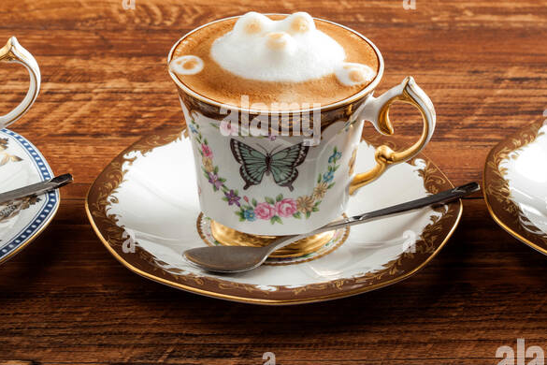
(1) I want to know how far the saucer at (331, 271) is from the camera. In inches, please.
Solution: 30.0 inches
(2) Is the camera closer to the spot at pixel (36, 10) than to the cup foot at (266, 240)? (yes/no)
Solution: No
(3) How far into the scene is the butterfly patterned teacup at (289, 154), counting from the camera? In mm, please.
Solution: 743 millimeters
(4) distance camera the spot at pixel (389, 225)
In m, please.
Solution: 0.790 meters
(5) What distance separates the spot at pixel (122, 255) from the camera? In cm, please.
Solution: 76.3 centimeters
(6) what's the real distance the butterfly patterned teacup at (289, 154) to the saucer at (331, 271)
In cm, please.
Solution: 5.2 centimeters
